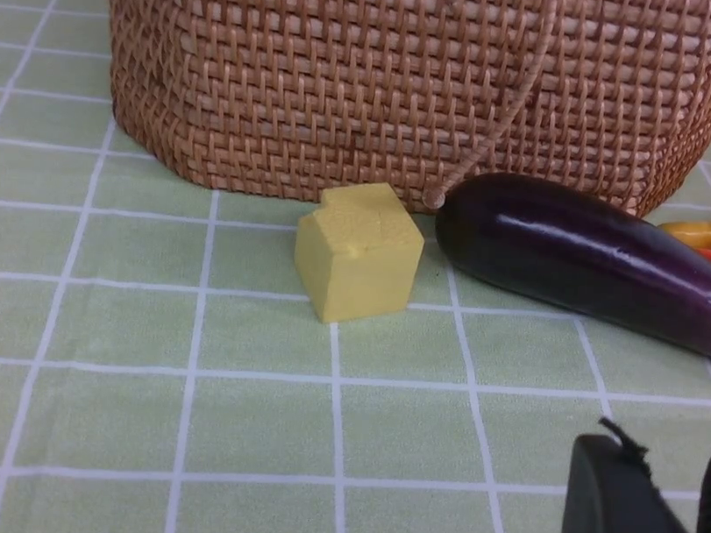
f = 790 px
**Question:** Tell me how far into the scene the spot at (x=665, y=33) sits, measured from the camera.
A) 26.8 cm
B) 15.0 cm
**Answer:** A

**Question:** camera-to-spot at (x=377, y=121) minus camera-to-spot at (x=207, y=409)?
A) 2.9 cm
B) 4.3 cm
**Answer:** B

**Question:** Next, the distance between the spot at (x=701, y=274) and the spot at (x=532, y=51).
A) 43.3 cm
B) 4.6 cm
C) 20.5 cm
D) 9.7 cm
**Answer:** D

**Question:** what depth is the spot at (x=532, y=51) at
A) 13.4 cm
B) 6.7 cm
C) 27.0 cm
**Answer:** C

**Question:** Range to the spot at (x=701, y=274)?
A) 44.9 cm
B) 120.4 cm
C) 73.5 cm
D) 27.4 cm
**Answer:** D

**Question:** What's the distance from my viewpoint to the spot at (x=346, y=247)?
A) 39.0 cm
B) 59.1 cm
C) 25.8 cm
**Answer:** C

